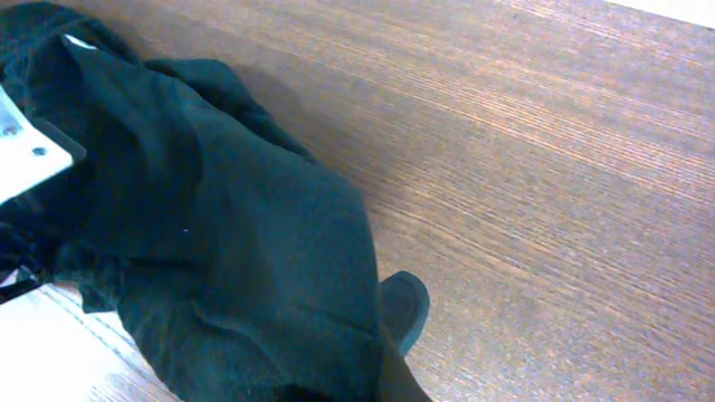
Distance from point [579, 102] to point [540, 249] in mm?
120
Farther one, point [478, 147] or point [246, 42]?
point [246, 42]
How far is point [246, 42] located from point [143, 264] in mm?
207
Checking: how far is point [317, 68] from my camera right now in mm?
308
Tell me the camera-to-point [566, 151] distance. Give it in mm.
262
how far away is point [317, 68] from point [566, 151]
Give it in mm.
206
